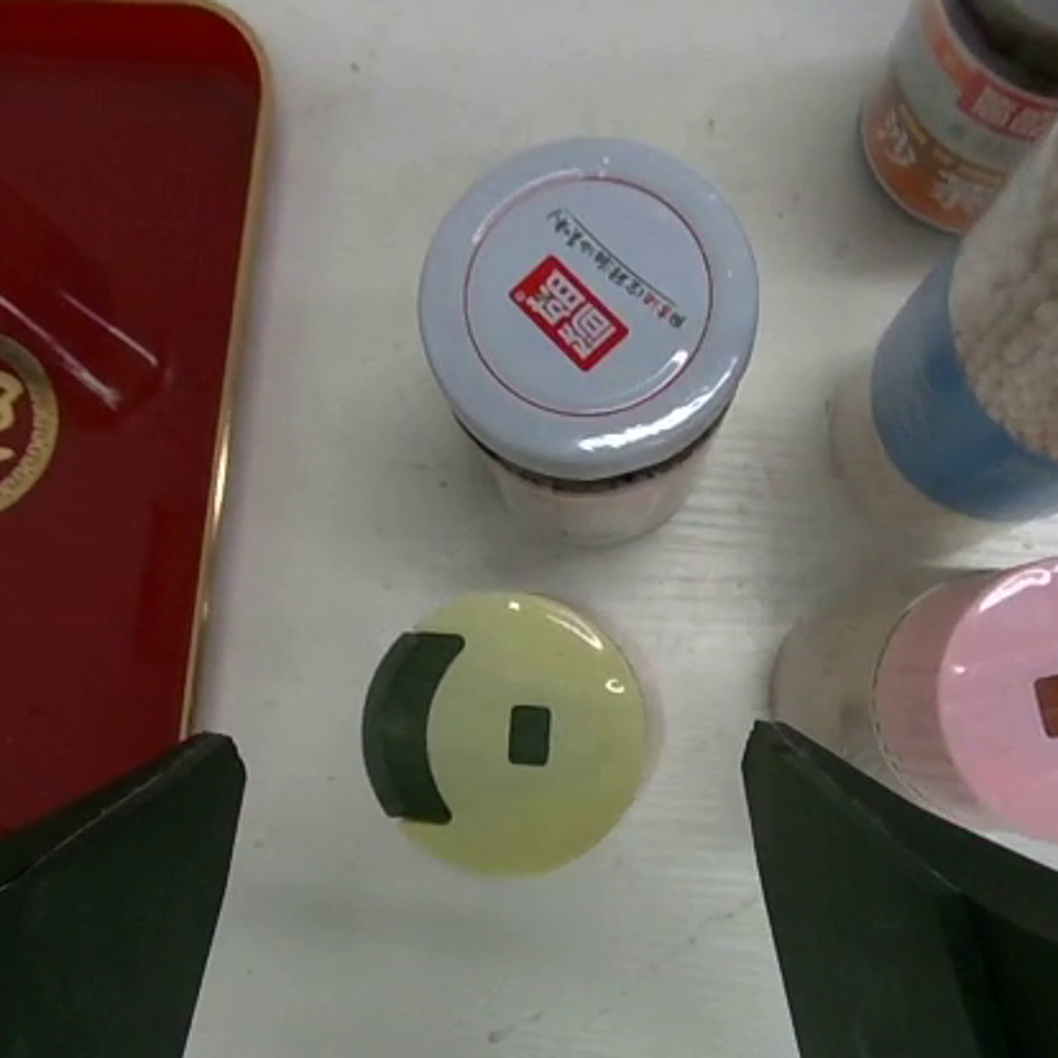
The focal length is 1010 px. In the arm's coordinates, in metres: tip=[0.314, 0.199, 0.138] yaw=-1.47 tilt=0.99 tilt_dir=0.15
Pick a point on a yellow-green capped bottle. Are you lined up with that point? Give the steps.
Yellow-green capped bottle: pixel (560, 765)
Going straight down, the gripper lands at: (500, 751)
Error right in the picture ~ 0.010 m
Error up in the picture ~ -0.002 m
Picture right, in the arm's axes = (cos(yaw), sin(yaw)) = (cos(-1.47), sin(-1.47)) = (0.101, -0.995)
Picture up, in the arm's axes = (-sin(yaw), cos(yaw)) = (0.995, 0.101)
Move = error right * picture right + error up * picture up = 0.010 * (0.101, -0.995) + (-0.002) * (0.995, 0.101) = (-0.001, -0.010) m
New position = tip + move = (0.314, 0.199) + (-0.001, -0.010) = (0.313, 0.189) m
Length of the move = sqrt((-0.001)**2 + (-0.010)**2) = 0.010 m
Lined up (within 0.02 m)? 0.010 < 0.02, so yes
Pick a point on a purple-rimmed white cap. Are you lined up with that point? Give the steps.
Purple-rimmed white cap: pixel (591, 295)
Going straight down, the gripper lands at: (500, 751)
Error right in the picture ~ 0.016 m
Error up in the picture ~ 0.081 m
Picture right, in the arm's axes = (cos(yaw), sin(yaw)) = (cos(-1.47), sin(-1.47)) = (0.101, -0.995)
Picture up, in the arm's axes = (-sin(yaw), cos(yaw)) = (0.995, 0.101)
Move = error right * picture right + error up * picture up = 0.016 * (0.101, -0.995) + 0.081 * (0.995, 0.101) = (0.082, -0.008) m
New position = tip + move = (0.314, 0.199) + (0.082, -0.008) = (0.396, 0.191) m
Length of the move = sqrt(0.082**2 + (-0.008)**2) = 0.082 m
Lined up (within 0.02 m)? 0.082 >= 0.02, so no
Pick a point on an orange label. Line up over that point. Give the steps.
Orange label: pixel (967, 90)
Going straight down, the gripper lands at: (500, 751)
Error right in the picture ~ 0.099 m
Error up in the picture ~ 0.140 m
Picture right, in the arm's axes = (cos(yaw), sin(yaw)) = (cos(-1.47), sin(-1.47)) = (0.101, -0.995)
Picture up, in the arm's axes = (-sin(yaw), cos(yaw)) = (0.995, 0.101)
Move = error right * picture right + error up * picture up = 0.099 * (0.101, -0.995) + 0.140 * (0.995, 0.101) = (0.149, -0.084) m
New position = tip + move = (0.314, 0.199) + (0.149, -0.084) = (0.463, 0.115) m
Length of the move = sqrt(0.149**2 + (-0.084)**2) = 0.171 m
Lined up already (within 0.02 m)? 0.171 >= 0.02, so no
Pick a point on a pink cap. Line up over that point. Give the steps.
Pink cap: pixel (1054, 698)
Going straight down, the gripper lands at: (500, 751)
Error right in the picture ~ 0.088 m
Error up in the picture ~ 0.007 m
Picture right, in the arm's axes = (cos(yaw), sin(yaw)) = (cos(-1.47), sin(-1.47)) = (0.101, -0.995)
Picture up, in the arm's axes = (-sin(yaw), cos(yaw)) = (0.995, 0.101)
Move = error right * picture right + error up * picture up = 0.088 * (0.101, -0.995) + 0.007 * (0.995, 0.101) = (0.016, -0.087) m
New position = tip + move = (0.314, 0.199) + (0.016, -0.087) = (0.330, 0.112) m
Length of the move = sqrt(0.016**2 + (-0.087)**2) = 0.088 m
Lined up already (within 0.02 m)? 0.088 >= 0.02, so no
